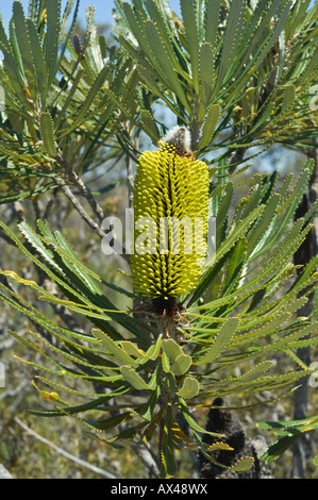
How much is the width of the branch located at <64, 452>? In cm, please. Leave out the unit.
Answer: 0.9
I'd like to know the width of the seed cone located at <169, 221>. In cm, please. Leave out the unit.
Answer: 6.1
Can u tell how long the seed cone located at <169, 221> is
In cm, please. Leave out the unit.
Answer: 13.4
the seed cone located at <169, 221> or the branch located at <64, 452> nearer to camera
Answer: seed cone
